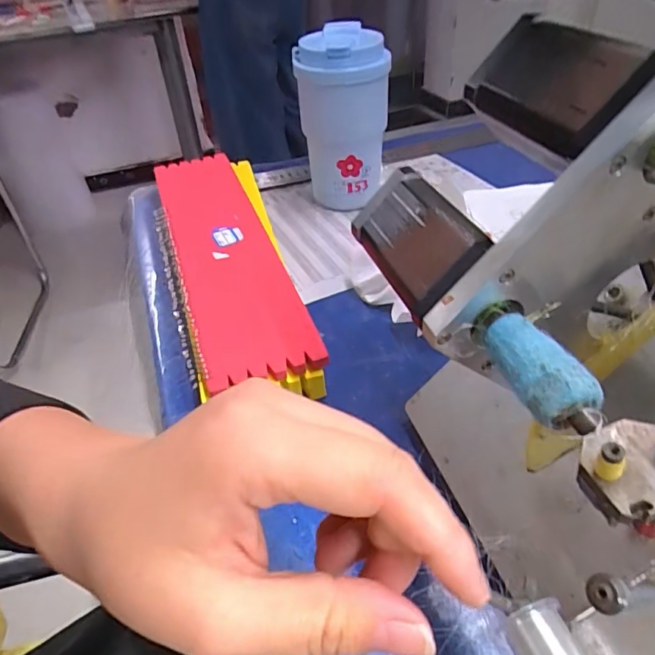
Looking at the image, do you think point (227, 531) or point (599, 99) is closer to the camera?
point (227, 531)

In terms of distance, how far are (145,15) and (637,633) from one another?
1465mm

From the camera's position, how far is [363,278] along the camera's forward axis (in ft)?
1.359

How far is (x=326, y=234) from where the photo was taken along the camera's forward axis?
0.495 metres

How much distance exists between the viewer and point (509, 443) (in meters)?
0.262

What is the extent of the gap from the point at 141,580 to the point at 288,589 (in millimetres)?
39

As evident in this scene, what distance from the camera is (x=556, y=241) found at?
6.76 inches

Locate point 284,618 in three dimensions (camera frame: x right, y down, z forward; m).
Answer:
(-0.011, 0.076, 0.131)

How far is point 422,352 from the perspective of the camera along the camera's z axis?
37.0 cm

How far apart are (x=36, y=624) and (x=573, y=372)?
23.09 inches

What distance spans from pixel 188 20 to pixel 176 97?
1.190 ft

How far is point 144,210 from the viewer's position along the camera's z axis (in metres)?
0.552

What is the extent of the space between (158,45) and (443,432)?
4.651 ft

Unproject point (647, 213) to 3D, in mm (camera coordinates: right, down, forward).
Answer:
(113, -40, 177)

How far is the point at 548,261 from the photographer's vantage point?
0.583ft

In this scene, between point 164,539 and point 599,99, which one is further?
point 599,99

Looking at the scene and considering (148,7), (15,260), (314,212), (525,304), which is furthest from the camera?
(15,260)

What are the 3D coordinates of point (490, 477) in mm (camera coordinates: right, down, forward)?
(85, 78, 262)

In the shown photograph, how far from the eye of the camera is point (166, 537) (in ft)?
0.437

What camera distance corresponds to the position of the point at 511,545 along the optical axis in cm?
24.2

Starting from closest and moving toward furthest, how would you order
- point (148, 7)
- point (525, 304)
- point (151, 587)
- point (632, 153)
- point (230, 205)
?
point (151, 587) < point (632, 153) < point (525, 304) < point (230, 205) < point (148, 7)

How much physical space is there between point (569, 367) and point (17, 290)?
181.2 centimetres
